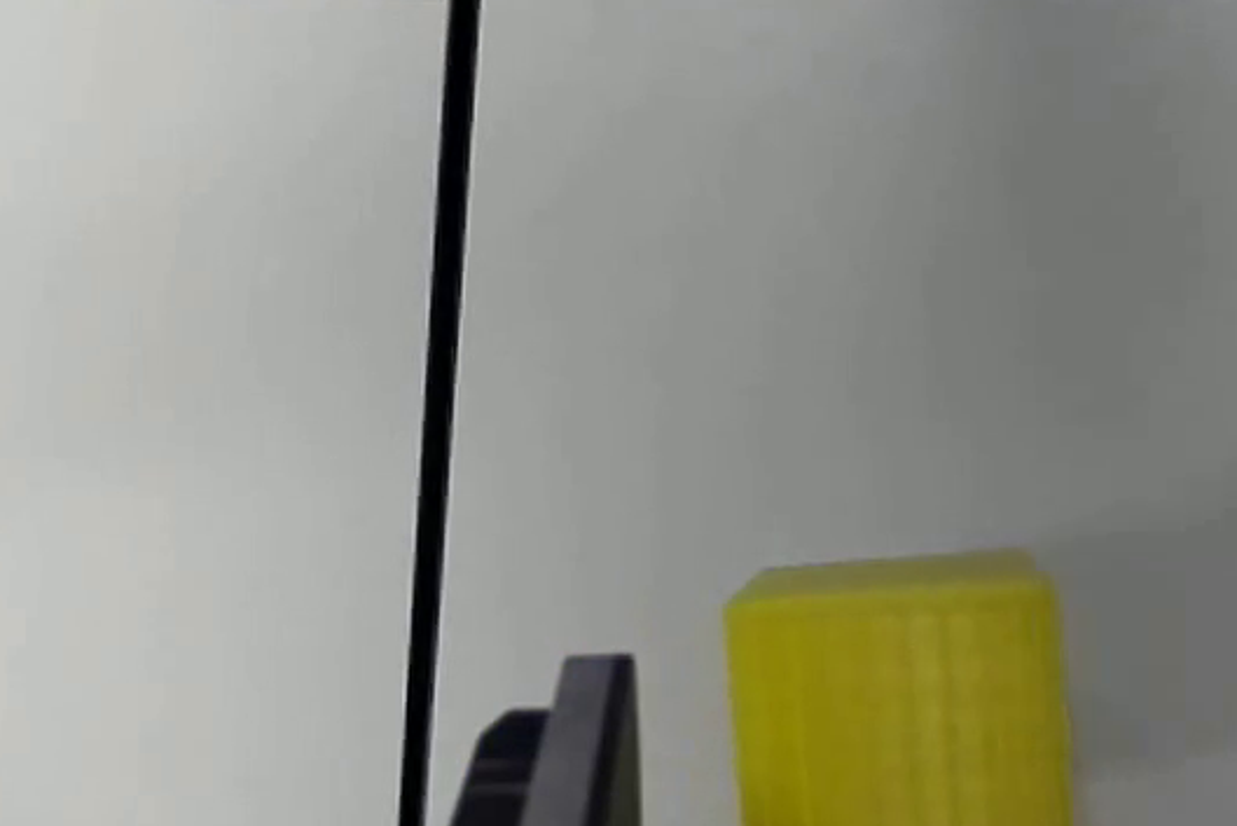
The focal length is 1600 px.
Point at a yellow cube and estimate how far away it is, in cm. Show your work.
Position in the image: (903, 756)
Endpoints: (737, 753), (1068, 727)
Span in the image = √((1068 - 737)² + (753 - 727)²) = 332 px
Physical span ≈ 4.8 cm
Distance from the camera = focal length × physical span / span in the image = 1600 × 4.8 / 332 = 23.1 cm
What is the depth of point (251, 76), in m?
0.40
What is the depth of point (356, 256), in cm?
39.7
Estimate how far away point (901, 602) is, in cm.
23.3
